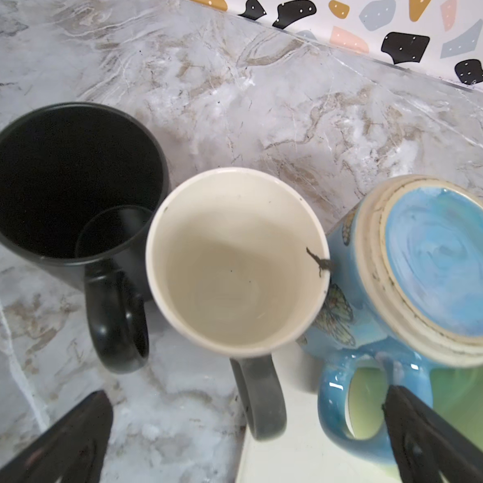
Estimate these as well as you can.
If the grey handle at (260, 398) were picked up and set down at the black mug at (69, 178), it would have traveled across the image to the left.
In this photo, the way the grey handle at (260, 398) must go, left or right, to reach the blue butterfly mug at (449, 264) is right.
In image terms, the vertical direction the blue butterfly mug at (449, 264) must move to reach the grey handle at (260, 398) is down.
